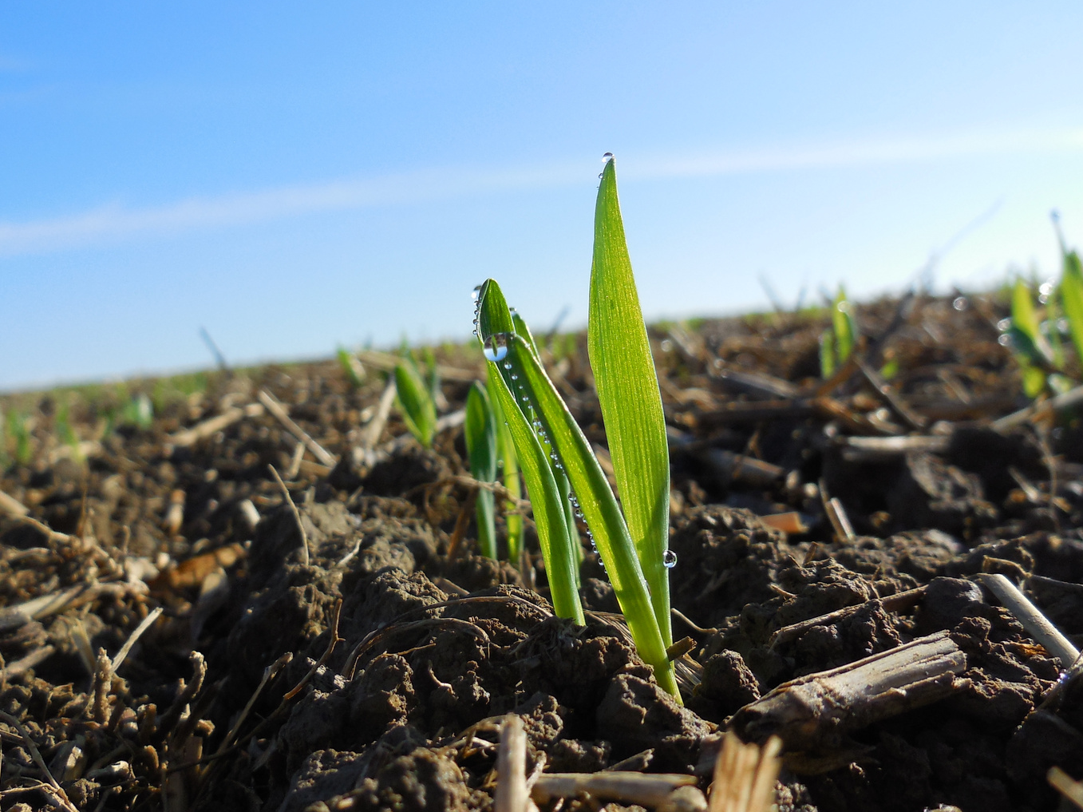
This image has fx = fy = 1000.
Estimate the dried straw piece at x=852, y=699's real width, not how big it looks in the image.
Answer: 9mm.
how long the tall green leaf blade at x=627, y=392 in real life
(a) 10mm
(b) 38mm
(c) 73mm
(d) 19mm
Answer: c
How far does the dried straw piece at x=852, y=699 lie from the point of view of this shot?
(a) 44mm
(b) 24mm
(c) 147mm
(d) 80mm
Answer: c
